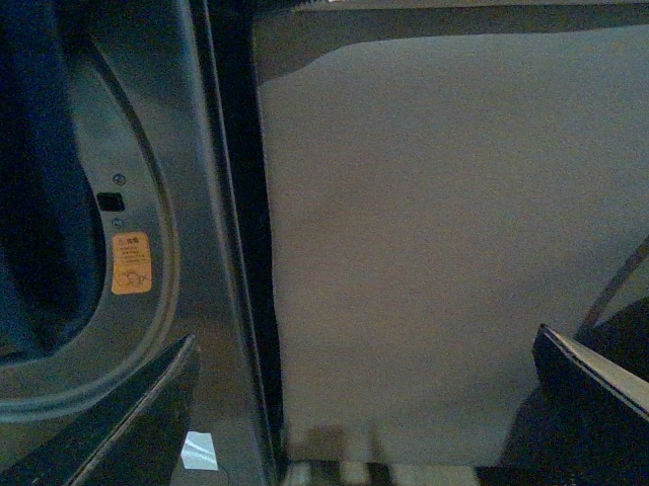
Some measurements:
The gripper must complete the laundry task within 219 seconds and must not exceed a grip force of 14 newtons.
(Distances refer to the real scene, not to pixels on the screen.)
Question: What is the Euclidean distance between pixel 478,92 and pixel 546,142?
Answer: 0.056 m

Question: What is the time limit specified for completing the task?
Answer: 219 seconds

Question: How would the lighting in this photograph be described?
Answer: Dim and dark

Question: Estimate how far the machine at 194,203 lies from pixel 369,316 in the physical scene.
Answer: 0.166 m

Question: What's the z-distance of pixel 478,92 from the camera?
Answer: 0.241 m

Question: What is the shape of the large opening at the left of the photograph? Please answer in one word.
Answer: Round

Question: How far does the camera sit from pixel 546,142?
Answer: 0.253 m

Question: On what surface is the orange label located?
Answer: The metal front of the machine

